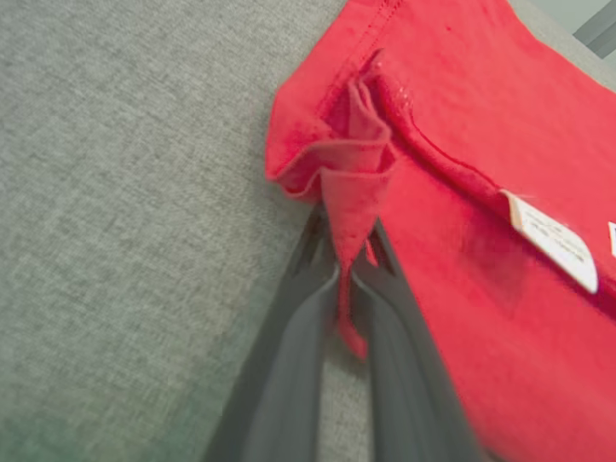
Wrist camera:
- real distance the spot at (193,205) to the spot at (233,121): 1 inch
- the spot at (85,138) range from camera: 4 inches
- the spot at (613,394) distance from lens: 5 inches
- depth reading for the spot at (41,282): 3 inches
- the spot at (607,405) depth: 5 inches
